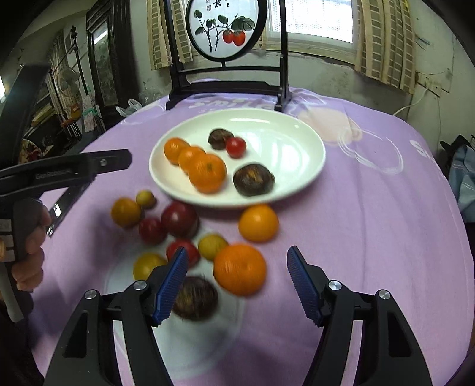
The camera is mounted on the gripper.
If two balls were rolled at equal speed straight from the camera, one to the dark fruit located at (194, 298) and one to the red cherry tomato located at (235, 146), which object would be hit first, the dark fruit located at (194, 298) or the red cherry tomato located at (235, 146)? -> The dark fruit
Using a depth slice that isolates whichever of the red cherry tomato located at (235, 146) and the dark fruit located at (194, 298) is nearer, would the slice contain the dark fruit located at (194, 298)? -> Yes
